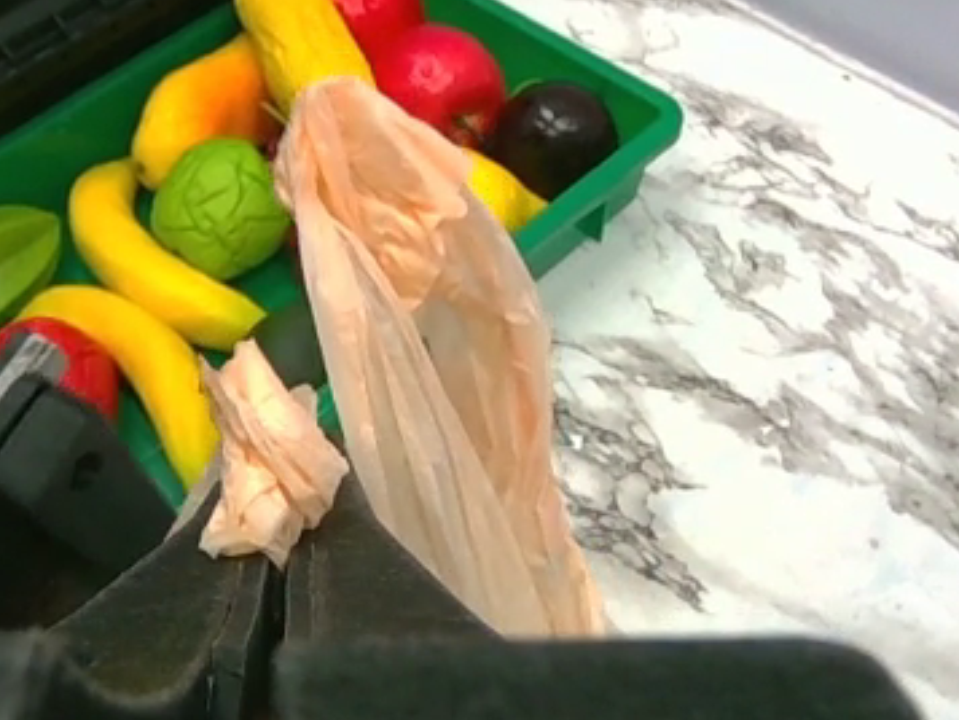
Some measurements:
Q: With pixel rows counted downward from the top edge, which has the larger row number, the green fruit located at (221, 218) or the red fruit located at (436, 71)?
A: The green fruit.
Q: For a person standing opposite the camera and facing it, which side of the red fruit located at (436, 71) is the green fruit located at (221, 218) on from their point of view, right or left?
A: Right.
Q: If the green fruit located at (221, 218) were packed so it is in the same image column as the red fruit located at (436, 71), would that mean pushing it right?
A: Yes.
